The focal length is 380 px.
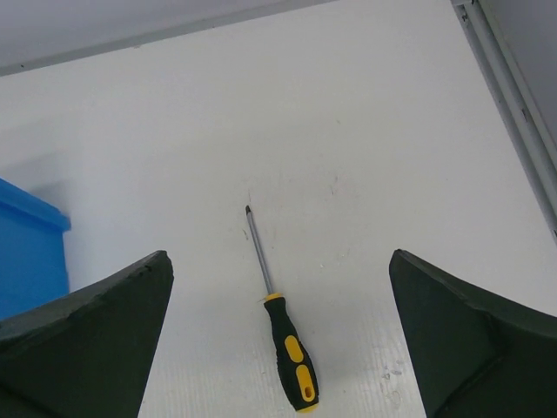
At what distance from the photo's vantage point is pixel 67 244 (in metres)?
0.41

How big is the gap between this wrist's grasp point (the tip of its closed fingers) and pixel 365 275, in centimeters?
23.2

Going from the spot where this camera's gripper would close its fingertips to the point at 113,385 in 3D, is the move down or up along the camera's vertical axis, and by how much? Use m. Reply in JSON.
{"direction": "down", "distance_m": 0.027}

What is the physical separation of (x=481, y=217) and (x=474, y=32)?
0.792 feet

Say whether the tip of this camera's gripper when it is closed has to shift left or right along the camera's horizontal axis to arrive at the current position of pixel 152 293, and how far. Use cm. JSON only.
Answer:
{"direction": "left", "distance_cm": 4.3}

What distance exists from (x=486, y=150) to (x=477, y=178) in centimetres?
3.5

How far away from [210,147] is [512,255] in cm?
33.0

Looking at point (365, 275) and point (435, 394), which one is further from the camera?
point (365, 275)

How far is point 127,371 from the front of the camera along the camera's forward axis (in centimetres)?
10.7

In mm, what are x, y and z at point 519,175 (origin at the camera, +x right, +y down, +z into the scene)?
(244, -34, 375)

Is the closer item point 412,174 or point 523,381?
point 523,381

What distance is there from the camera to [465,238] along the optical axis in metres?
0.36

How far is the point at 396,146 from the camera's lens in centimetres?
40.2

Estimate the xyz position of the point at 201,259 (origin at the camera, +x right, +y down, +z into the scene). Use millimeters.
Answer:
(-79, 51, 387)

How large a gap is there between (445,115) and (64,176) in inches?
17.29

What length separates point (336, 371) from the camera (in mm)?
336

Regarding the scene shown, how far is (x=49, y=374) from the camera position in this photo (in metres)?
0.07

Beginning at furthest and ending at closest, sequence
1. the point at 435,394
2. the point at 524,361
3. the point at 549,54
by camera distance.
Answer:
the point at 549,54 → the point at 435,394 → the point at 524,361

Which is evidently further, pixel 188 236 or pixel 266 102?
pixel 266 102

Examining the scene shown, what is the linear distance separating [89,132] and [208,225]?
201 millimetres

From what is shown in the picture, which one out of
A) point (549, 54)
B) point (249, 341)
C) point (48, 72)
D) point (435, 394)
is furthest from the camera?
point (48, 72)

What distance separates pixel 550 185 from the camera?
36.8 centimetres

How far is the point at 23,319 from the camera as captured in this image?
3.22 inches

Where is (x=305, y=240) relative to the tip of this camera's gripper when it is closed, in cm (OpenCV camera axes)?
(2.6, 1.3, 23.1)

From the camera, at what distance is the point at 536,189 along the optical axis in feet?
1.22

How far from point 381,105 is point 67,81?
0.40 metres

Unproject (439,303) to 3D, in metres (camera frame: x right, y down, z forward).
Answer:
(0.045, 0.026, 0.103)
